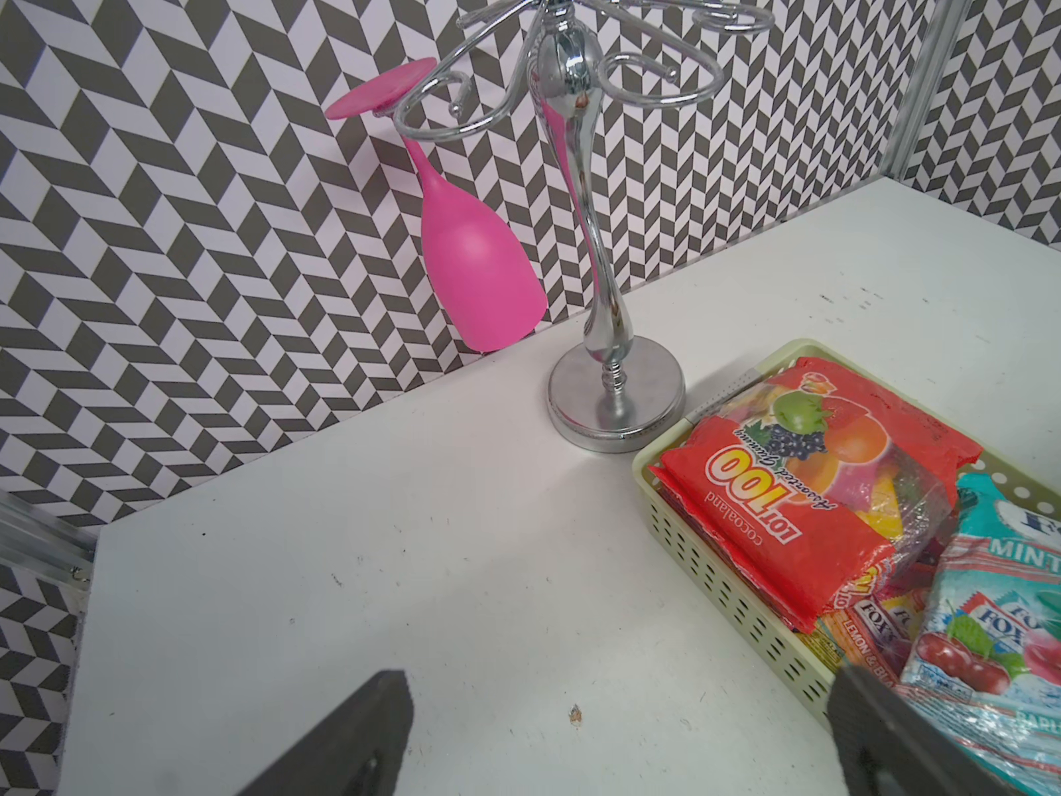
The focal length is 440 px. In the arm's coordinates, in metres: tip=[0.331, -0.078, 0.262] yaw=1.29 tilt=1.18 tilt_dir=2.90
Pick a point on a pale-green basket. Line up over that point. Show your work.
Pale-green basket: at (716, 552)
Where the gripper would land: (635, 785)
Error right in the picture ≈ 0.062 m
Error up in the picture ≈ 0.109 m
Picture right, in the arm's axes = (cos(yaw), sin(yaw)) = (cos(1.29), sin(1.29)) = (0.277, 0.961)
Picture up, in the arm's axes = (-sin(yaw), cos(yaw)) = (-0.961, 0.277)
Move = error right × picture right + error up × picture up = 0.062 × (0.277, 0.961) + 0.109 × (-0.961, 0.277) = (-0.088, 0.090) m
Goal = tip + move = (0.331, -0.078) + (-0.088, 0.090) = (0.243, 0.012) m
Length of the move = √((-0.088)² + 0.090²) = 0.126 m
Lined up already (within 0.02 m)? 0.126 ≥ 0.02, so no
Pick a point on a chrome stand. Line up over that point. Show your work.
Chrome stand: at (616, 392)
Where the gripper would land: (635, 785)
Error right in the picture ≈ 0.001 m
Error up in the picture ≈ 0.301 m
Picture right, in the arm's axes = (cos(yaw), sin(yaw)) = (cos(1.29), sin(1.29)) = (0.277, 0.961)
Picture up, in the arm's axes = (-sin(yaw), cos(yaw)) = (-0.961, 0.277)
Move = error right × picture right + error up × picture up = 0.001 × (0.277, 0.961) + 0.301 × (-0.961, 0.277) = (-0.289, 0.084) m
Goal = tip + move = (0.331, -0.078) + (-0.289, 0.084) = (0.042, 0.006) m
Length of the move = √((-0.289)² + 0.084²) = 0.301 m
Lined up already (within 0.02 m)? 0.301 ≥ 0.02, so no
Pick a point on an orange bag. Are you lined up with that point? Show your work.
Orange bag: at (876, 621)
Where the gripper would land: (635, 785)
Error right in the picture ≈ 0.145 m
Error up in the picture ≈ 0.065 m
Picture right, in the arm's axes = (cos(yaw), sin(yaw)) = (cos(1.29), sin(1.29)) = (0.277, 0.961)
Picture up, in the arm's axes = (-sin(yaw), cos(yaw)) = (-0.961, 0.277)
Move = error right × picture right + error up × picture up = 0.145 × (0.277, 0.961) + 0.065 × (-0.961, 0.277) = (-0.022, 0.157) m
Goal = tip + move = (0.331, -0.078) + (-0.022, 0.157) = (0.309, 0.079) m
Length of the move = √((-0.022)² + 0.157²) = 0.159 m
Lined up (within 0.02 m)? 0.159 ≥ 0.02, so no
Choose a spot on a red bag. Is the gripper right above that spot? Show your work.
Red bag: at (819, 496)
Where the gripper would land: (635, 785)
Error right in the picture ≈ 0.123 m
Error up in the picture ≈ 0.125 m
Picture right, in the arm's axes = (cos(yaw), sin(yaw)) = (cos(1.29), sin(1.29)) = (0.277, 0.961)
Picture up, in the arm's axes = (-sin(yaw), cos(yaw)) = (-0.961, 0.277)
Move = error right × picture right + error up × picture up = 0.123 × (0.277, 0.961) + 0.125 × (-0.961, 0.277) = (-0.086, 0.153) m
Goal = tip + move = (0.331, -0.078) + (-0.086, 0.153) = (0.245, 0.075) m
Length of the move = √((-0.086)² + 0.153²) = 0.176 m
Lined up (within 0.02 m)? 0.176 ≥ 0.02, so no
